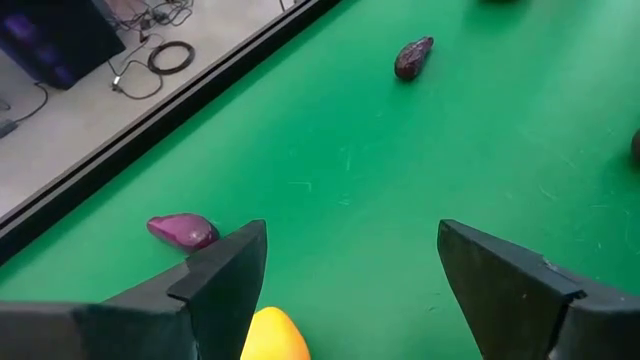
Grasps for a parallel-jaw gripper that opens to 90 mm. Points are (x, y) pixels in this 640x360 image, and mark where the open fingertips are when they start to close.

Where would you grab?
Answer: [[394, 55], [436, 69]]

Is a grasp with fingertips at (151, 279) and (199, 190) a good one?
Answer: Yes

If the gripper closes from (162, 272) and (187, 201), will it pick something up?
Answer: Yes

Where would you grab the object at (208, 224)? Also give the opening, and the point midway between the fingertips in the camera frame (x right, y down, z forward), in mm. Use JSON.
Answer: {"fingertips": [[171, 268], [194, 205]], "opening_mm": 47, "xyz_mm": [-97, 36, 226]}

